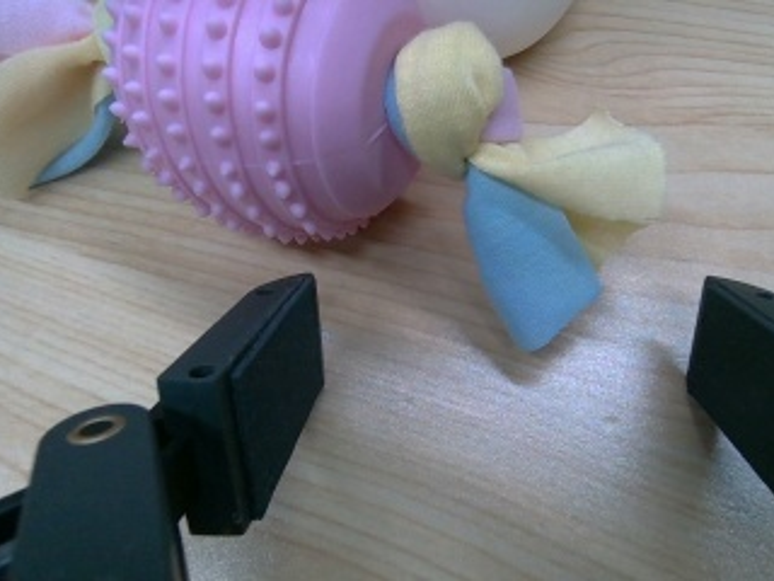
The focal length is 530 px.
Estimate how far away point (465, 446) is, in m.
0.10
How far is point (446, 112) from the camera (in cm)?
8.3
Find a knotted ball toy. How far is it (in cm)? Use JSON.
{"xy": [289, 102], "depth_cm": 7.6}
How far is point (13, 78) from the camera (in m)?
0.10
